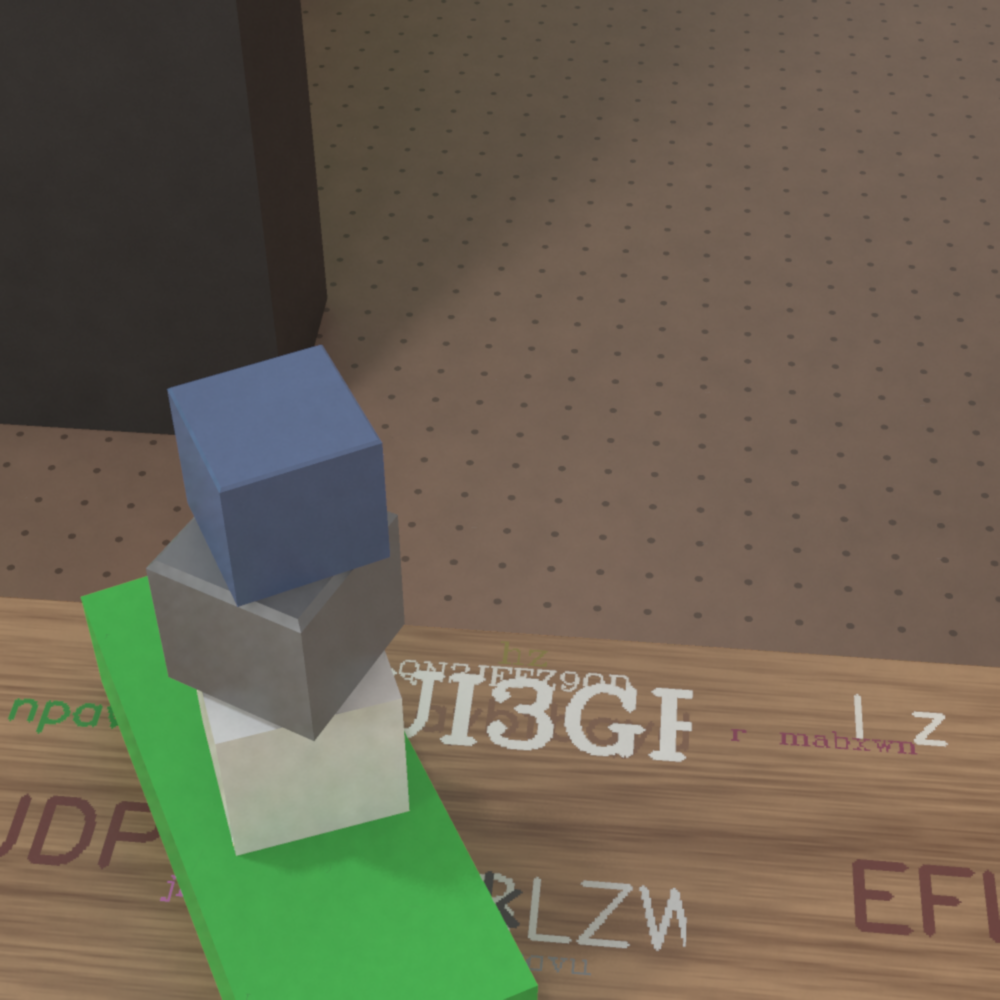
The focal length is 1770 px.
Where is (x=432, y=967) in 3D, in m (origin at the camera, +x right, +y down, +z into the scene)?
(-0.012, 0.083, 0.314)

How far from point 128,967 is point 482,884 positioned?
75mm

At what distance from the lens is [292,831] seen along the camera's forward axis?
33.2 centimetres

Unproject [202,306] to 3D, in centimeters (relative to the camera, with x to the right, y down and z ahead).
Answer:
(-29.1, -18.9, 173.5)

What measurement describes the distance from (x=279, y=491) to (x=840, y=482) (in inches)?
62.21

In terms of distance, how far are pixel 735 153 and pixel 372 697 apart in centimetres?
200.9

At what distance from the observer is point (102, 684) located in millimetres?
398

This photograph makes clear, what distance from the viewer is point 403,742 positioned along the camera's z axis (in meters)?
0.32

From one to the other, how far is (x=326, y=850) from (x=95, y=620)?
7.8 cm

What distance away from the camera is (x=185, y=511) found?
70.20 inches

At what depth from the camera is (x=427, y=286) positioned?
204.7 cm

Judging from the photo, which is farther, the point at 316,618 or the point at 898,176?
the point at 898,176

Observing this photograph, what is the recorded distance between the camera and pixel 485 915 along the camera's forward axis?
0.32m

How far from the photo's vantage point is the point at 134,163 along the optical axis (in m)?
1.62

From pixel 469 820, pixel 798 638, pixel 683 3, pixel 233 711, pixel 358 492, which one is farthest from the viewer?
pixel 683 3

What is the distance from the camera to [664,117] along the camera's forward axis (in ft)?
7.55

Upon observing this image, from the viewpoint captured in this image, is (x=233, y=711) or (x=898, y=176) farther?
(x=898, y=176)
